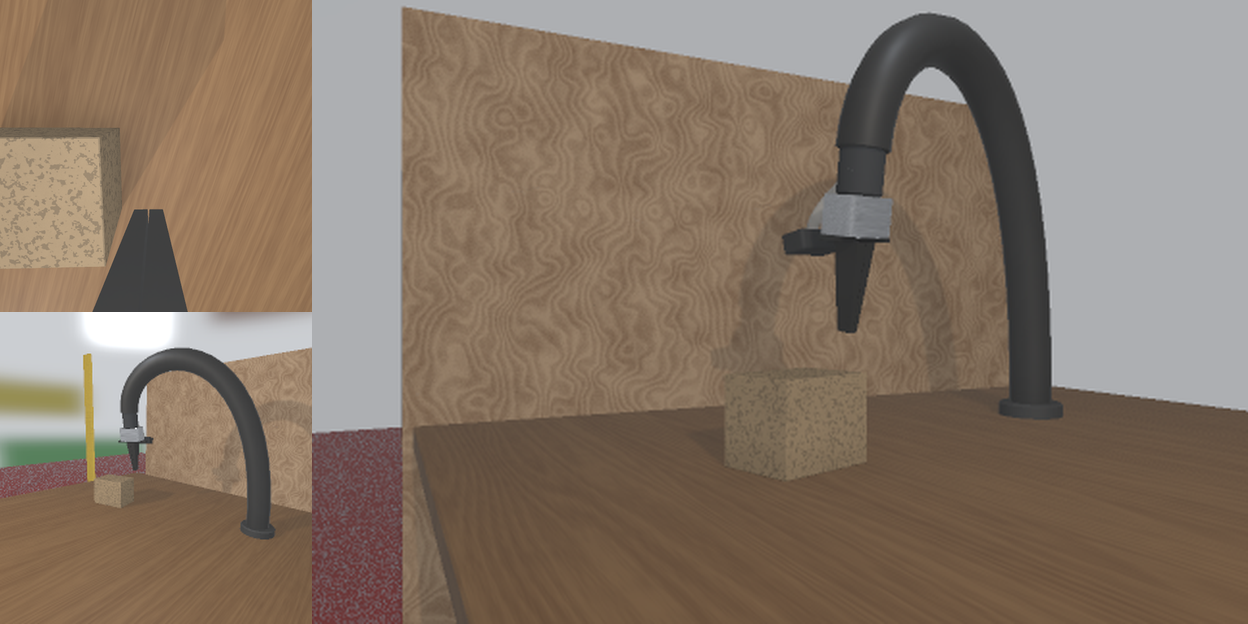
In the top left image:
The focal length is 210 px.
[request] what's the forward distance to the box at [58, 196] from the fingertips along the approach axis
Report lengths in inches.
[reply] The box at [58, 196]: 1.4 inches.
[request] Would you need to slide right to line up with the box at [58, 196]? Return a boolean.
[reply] False
